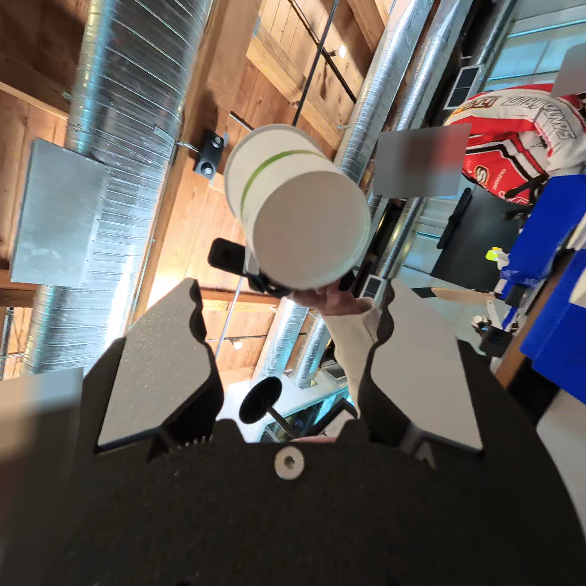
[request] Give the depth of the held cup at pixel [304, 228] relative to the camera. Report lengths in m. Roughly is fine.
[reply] 0.13 metres
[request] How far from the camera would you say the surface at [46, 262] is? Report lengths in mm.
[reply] 1313 millimetres
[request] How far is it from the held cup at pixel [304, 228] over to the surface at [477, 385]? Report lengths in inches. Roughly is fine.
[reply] 4 inches
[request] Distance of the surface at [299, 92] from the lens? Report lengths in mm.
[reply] 2515 millimetres
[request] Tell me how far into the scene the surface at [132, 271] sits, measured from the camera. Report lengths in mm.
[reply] 1650 millimetres
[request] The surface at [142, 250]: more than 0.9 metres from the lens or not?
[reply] yes
